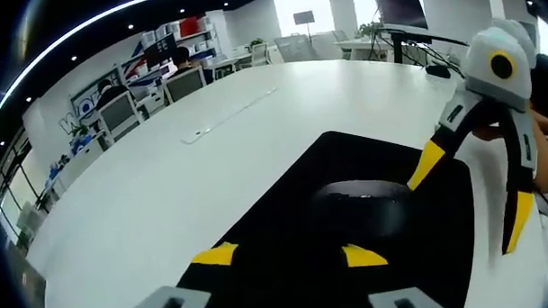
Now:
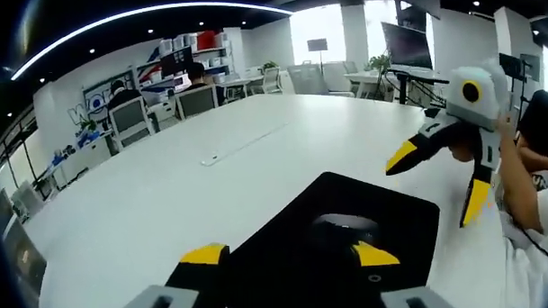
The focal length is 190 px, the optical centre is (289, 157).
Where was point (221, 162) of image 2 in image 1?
[206, 136]
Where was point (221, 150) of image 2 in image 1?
[207, 125]
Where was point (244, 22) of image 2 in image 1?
[226, 4]
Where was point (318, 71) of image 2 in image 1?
[306, 42]
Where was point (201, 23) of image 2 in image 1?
[181, 11]
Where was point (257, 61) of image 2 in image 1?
[244, 40]
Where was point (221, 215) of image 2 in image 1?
[206, 195]
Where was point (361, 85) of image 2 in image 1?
[353, 51]
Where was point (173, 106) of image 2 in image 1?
[161, 95]
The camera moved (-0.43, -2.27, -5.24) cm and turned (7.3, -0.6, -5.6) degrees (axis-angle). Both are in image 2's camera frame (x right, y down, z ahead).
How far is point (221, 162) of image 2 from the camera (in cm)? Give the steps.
In image 1: (206, 136)
Lens distortion: too large to triangulate
Estimated depth ≈ 40.3 cm
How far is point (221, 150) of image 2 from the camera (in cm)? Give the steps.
In image 1: (207, 125)
Lens distortion: too large to triangulate
Estimated depth ≈ 45.7 cm
